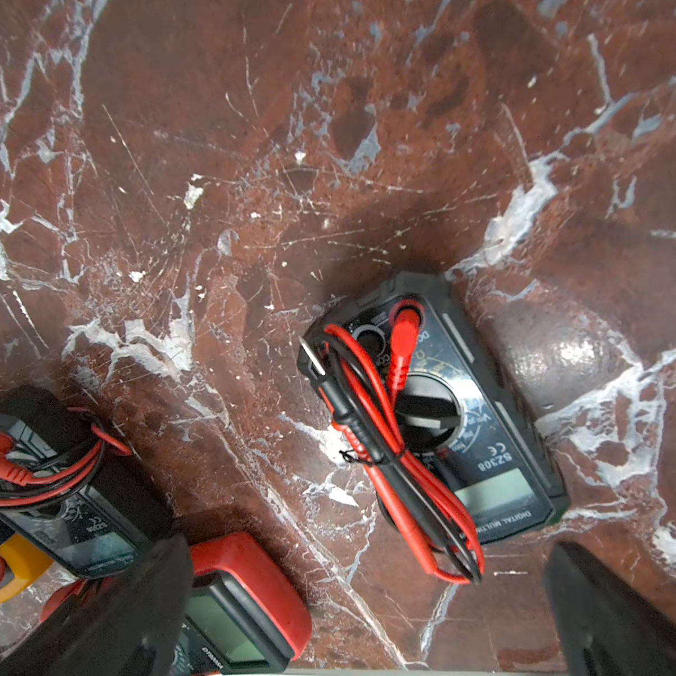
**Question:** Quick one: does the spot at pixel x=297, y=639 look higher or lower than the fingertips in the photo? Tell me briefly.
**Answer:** The spot at pixel x=297, y=639 is lower in the photo.

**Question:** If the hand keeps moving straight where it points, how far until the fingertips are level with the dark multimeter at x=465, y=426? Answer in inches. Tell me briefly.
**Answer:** I'd say 2.2 inches.

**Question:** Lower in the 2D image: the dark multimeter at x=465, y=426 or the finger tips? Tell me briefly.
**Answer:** The finger tips are lower in the 2D image.

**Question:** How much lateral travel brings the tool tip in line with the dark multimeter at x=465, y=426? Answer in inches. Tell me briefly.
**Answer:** 1.5 inches right, roughly.

